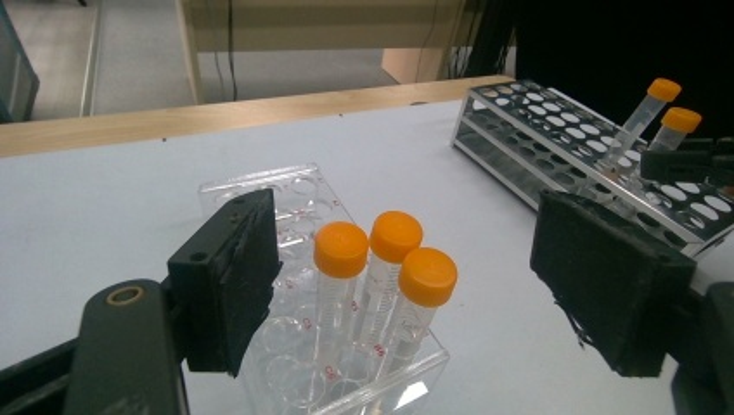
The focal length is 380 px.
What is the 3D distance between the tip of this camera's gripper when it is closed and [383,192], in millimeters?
252

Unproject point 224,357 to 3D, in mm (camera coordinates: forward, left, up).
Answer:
(71, 27, -28)

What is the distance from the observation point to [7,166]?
12.57 inches

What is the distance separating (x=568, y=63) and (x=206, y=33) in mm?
1269

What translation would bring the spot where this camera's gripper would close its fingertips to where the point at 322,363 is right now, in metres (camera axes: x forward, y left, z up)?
(0.048, 0.029, -0.065)

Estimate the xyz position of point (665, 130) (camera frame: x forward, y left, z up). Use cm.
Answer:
(27.8, -22.3, 5.8)

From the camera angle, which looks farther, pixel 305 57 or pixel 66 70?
pixel 305 57

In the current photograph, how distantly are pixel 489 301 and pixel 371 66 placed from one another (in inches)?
90.93

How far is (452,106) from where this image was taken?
52.6 cm

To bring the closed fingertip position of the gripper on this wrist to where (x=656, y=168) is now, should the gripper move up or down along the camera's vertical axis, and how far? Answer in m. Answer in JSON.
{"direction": "up", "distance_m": 0.032}

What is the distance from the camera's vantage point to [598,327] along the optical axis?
79 millimetres

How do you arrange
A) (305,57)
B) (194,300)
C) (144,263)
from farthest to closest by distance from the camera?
1. (305,57)
2. (144,263)
3. (194,300)

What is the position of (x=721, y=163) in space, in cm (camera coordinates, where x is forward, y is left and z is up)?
(25.9, -24.6, 3.1)

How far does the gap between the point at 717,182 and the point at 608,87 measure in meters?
1.061

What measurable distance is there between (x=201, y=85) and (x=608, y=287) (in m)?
1.759

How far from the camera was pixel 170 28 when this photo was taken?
2.455m

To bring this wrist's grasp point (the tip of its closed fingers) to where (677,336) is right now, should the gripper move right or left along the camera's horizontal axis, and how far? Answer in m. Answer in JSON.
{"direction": "right", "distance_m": 0.046}

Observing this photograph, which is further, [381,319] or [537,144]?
[537,144]

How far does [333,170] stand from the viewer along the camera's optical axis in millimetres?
378

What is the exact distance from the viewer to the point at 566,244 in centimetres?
8.9

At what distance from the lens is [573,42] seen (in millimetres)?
1206

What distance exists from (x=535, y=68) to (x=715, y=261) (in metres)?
1.215

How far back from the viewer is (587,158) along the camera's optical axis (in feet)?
1.039

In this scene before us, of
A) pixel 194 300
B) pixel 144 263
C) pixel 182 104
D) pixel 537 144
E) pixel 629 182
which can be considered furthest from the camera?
pixel 182 104

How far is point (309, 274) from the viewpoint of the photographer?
0.639ft

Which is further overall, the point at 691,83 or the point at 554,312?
the point at 691,83

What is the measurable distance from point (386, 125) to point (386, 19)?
1322mm
